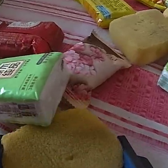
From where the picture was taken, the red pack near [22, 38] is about 16.1 cm away.
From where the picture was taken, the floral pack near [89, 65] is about 14.8 cm away.
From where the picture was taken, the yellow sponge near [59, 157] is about 9.6 cm away.
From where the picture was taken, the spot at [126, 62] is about 17.4 cm away.
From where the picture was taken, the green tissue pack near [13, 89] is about 9.4 cm away.
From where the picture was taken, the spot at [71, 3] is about 26.7 cm away.
